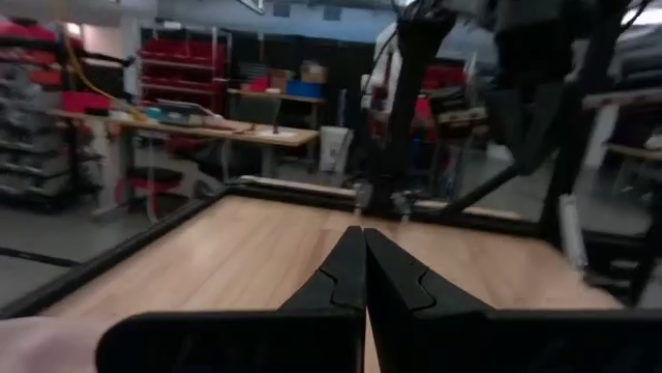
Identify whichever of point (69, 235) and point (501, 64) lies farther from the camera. Point (69, 235).
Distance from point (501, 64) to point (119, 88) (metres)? 3.09 m.
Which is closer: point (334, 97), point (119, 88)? Point (119, 88).
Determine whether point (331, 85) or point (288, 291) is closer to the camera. Point (288, 291).
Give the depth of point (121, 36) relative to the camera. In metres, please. 3.75 m.
